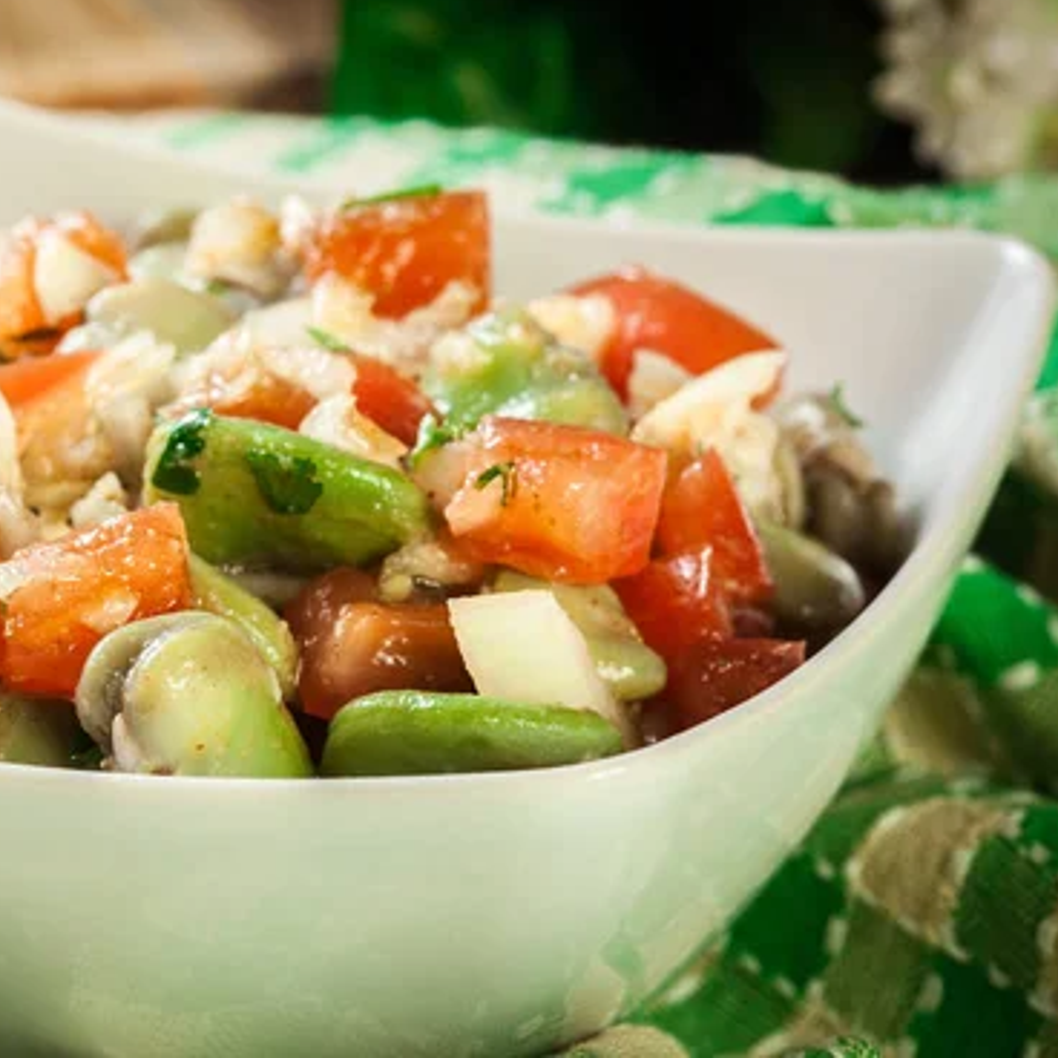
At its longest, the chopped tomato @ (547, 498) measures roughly 2.2 cm.
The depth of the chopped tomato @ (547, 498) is 28.1 cm.
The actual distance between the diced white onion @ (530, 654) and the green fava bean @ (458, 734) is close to 1.3 cm.
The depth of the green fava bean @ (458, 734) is 26.1 cm.
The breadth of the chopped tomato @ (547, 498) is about 1.4 cm.
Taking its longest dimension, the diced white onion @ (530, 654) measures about 1.9 cm.
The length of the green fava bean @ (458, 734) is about 2.4 cm.
